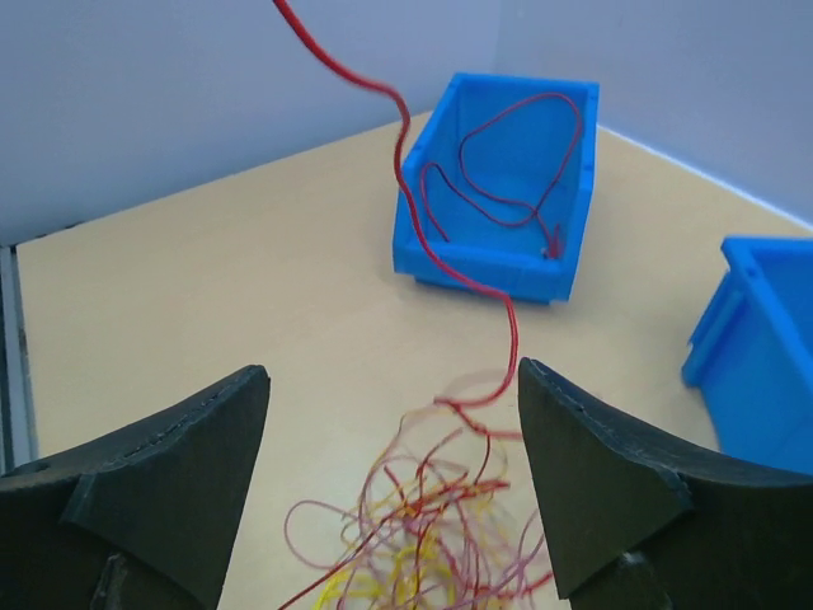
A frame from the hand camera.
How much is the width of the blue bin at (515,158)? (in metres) 0.144
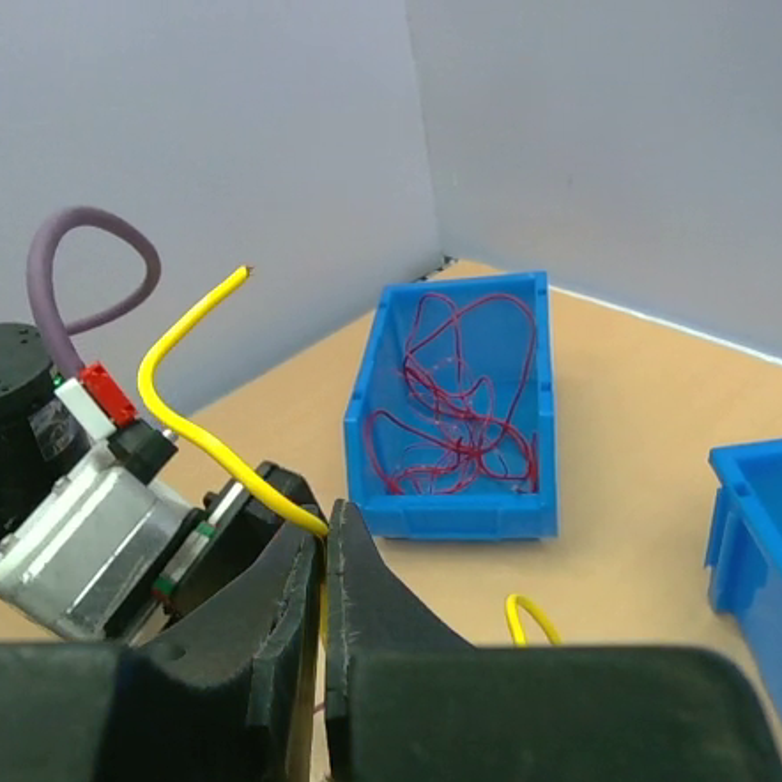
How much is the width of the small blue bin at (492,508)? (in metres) 0.145
